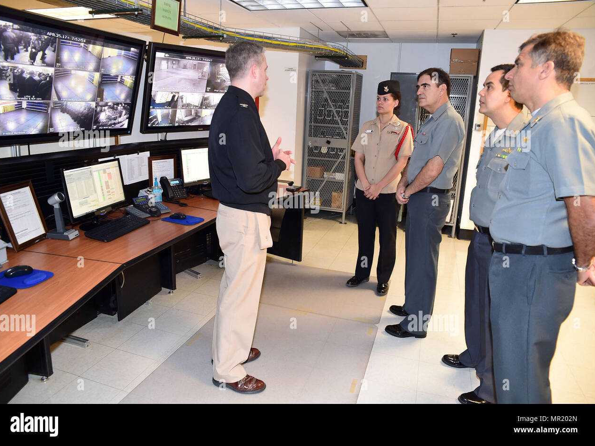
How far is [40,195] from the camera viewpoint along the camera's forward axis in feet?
8.04

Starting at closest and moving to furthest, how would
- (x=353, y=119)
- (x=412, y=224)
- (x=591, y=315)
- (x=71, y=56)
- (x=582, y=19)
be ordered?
1. (x=71, y=56)
2. (x=412, y=224)
3. (x=591, y=315)
4. (x=582, y=19)
5. (x=353, y=119)

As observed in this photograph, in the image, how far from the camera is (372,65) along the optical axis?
6.40 m

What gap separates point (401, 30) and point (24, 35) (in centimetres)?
434

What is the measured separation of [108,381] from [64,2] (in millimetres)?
2158

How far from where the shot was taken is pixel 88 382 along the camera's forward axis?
2.27 meters

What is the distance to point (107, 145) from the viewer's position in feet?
9.73

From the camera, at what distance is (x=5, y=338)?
4.78 ft

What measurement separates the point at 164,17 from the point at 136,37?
0.30 m

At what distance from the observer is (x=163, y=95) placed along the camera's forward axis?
3348 mm

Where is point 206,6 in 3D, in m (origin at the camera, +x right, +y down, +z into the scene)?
(-0.98, -2.33, 4.48)

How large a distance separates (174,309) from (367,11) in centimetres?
347

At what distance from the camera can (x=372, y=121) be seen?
3775mm

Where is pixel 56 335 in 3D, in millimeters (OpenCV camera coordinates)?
(-1475, 686, 2530)

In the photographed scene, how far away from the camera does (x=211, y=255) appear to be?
4184 millimetres

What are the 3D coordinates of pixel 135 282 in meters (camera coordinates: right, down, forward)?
(-1.18, 0.43, 3.04)

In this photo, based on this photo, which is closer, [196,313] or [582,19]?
[196,313]

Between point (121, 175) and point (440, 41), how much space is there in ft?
16.4

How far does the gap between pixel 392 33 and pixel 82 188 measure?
14.6 ft

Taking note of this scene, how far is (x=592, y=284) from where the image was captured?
5.03 feet
